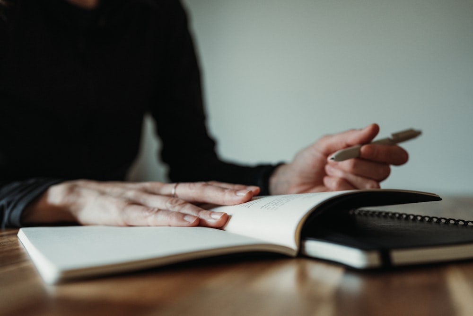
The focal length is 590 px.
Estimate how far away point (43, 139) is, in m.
0.574
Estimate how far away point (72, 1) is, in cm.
58.2
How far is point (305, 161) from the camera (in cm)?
48.5
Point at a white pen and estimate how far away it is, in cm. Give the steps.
Position in the image: (384, 141)
Edges: (330, 158), (420, 131)
Size in pixels = √((420 - 330)² + (158 - 131)²) = 94 px
Actual size ≈ 7.5 cm
Distance from the camera = focal length × actual size / size in pixels = 590 × 7.5 / 94 = 47.1 cm
